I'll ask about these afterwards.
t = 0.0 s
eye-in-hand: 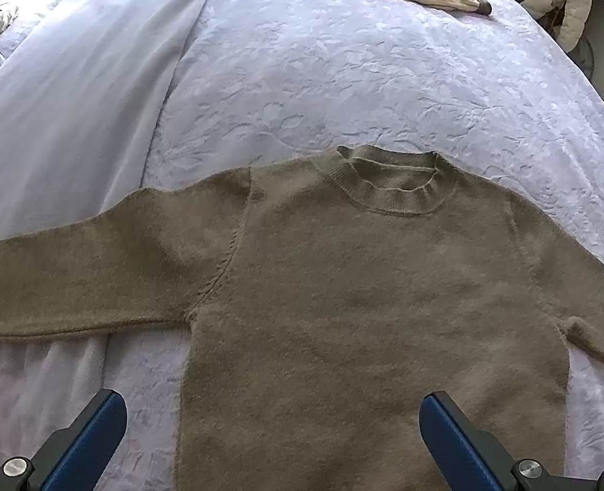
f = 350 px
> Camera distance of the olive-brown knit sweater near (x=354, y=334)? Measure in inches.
12.2 inches
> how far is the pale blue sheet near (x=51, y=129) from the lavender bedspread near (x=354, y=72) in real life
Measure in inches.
17.7 inches
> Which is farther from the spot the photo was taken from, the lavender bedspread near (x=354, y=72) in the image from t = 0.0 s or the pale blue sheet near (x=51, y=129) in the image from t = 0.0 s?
The lavender bedspread
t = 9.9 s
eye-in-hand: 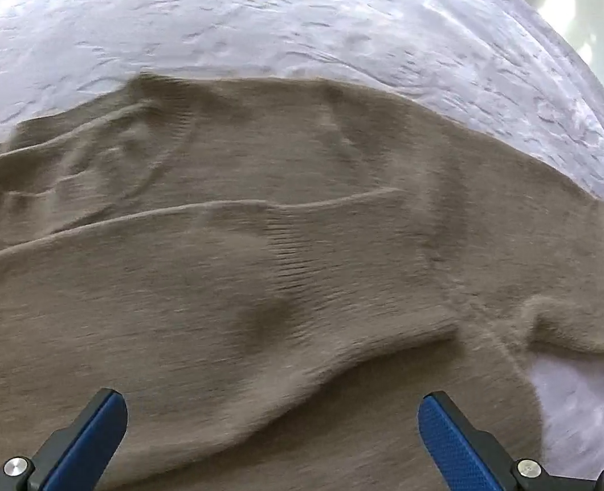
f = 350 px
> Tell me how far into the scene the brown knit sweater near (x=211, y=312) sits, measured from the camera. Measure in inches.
5.9 inches
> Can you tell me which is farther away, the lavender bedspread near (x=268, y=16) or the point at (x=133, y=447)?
The lavender bedspread near (x=268, y=16)
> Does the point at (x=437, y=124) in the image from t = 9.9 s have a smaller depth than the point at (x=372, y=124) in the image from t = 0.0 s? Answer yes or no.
Yes
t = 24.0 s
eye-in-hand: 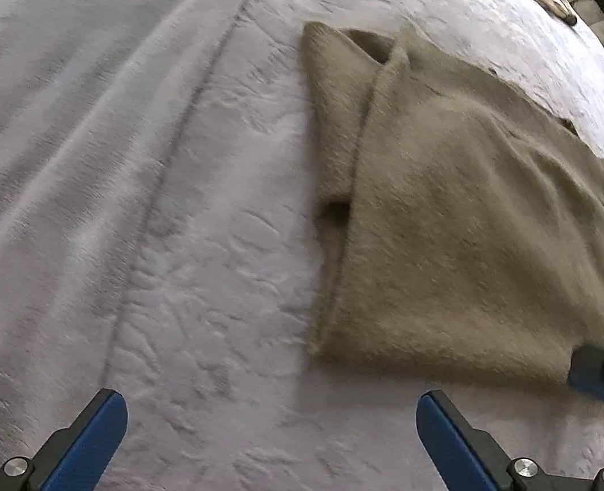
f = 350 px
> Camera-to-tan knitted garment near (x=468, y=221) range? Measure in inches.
7.6 inches
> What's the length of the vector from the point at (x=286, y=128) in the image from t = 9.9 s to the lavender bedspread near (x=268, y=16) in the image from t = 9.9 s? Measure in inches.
5.1 inches
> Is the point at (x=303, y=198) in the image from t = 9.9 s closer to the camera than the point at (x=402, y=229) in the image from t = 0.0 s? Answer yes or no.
Yes
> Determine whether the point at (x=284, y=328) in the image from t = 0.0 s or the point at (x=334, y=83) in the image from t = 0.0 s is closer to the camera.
The point at (x=284, y=328) in the image from t = 0.0 s
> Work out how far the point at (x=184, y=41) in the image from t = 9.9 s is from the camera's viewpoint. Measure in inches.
8.6 inches
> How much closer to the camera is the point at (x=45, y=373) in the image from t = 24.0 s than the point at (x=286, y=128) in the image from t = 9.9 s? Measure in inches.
3.5 inches
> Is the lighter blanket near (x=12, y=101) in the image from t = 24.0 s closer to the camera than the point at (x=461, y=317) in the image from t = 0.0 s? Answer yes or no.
Yes
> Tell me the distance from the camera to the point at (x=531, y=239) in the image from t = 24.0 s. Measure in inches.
8.2 inches
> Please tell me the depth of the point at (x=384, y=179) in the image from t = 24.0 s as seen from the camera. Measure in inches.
7.3 inches
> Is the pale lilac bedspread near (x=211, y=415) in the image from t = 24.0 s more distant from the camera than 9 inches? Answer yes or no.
No
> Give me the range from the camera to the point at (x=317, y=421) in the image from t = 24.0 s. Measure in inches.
5.5 inches
